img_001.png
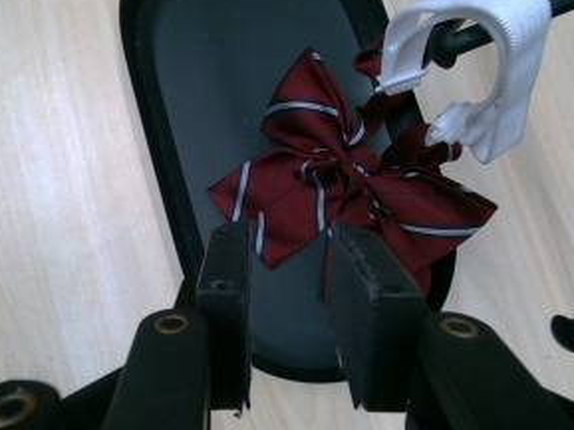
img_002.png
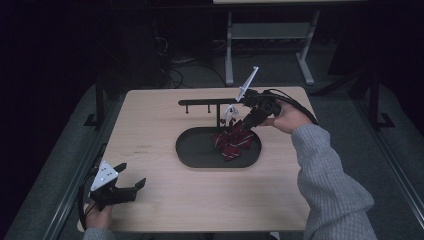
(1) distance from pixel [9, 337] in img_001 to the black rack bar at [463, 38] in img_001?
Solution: Close to 286 mm.
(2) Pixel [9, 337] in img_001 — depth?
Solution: About 252 mm.
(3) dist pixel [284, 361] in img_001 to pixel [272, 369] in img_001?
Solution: It's about 9 mm.
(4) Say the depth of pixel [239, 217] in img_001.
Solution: Maybe 261 mm.
